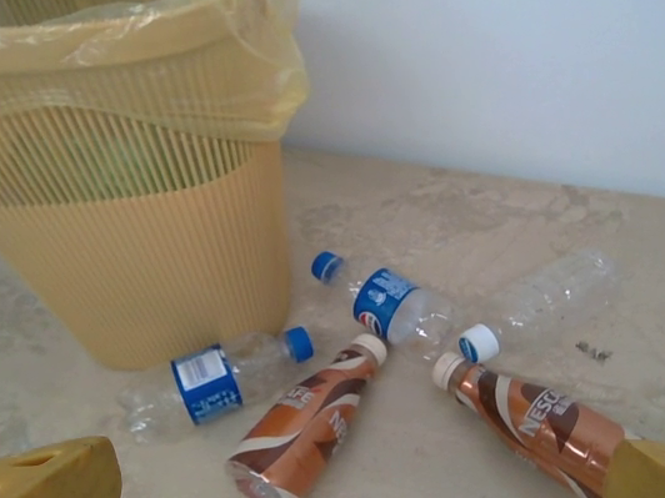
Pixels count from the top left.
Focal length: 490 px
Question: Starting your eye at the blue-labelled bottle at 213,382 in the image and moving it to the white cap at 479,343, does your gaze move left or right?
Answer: right

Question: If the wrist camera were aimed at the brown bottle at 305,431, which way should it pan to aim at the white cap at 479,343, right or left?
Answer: right

